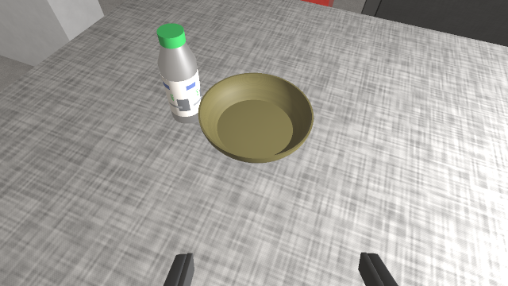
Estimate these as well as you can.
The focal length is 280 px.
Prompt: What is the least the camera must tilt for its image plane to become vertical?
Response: 54 degrees

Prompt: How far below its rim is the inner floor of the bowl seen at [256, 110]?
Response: 3.4 cm

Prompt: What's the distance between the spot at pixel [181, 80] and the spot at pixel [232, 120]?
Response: 9.5 cm

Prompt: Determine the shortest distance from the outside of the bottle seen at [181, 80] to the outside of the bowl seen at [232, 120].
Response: 0.6 cm

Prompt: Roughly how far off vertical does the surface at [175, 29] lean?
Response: 90 degrees

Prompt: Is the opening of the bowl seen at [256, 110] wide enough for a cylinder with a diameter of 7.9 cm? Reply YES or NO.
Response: YES

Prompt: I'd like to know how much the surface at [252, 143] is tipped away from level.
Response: 0 degrees

